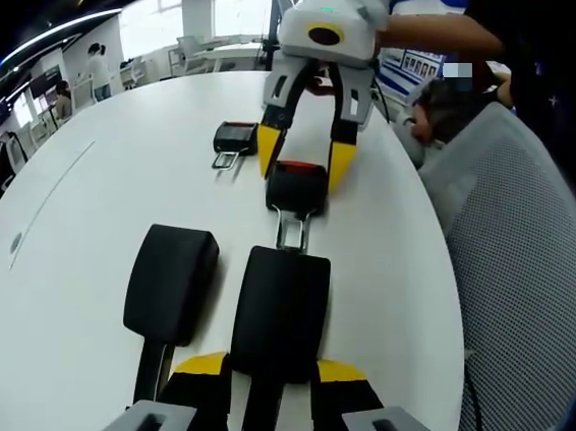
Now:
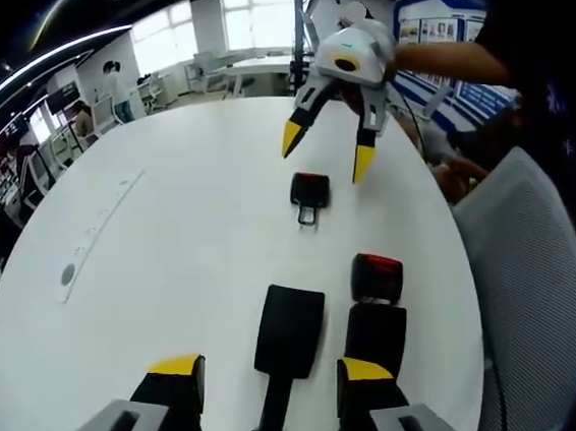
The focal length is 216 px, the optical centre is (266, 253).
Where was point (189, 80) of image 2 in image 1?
[172, 65]
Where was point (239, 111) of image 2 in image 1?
[198, 83]
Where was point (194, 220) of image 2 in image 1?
[120, 177]
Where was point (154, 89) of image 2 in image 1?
[136, 74]
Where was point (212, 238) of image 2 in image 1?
[129, 192]
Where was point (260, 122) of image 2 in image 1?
[213, 91]
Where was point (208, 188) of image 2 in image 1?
[141, 149]
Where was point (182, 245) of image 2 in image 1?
[103, 201]
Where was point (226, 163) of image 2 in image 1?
[165, 126]
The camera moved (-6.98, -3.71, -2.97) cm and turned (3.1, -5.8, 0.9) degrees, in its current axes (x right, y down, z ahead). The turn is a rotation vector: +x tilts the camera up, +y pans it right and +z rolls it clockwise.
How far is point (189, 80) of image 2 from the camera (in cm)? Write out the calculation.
Match in image 1: (172, 65)
Lens distortion: too large to triangulate
Depth by eye ≈ 316.4 cm
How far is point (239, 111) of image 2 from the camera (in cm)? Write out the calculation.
Match in image 1: (198, 83)
Lens distortion: too large to triangulate
Depth by eye ≈ 48.2 cm
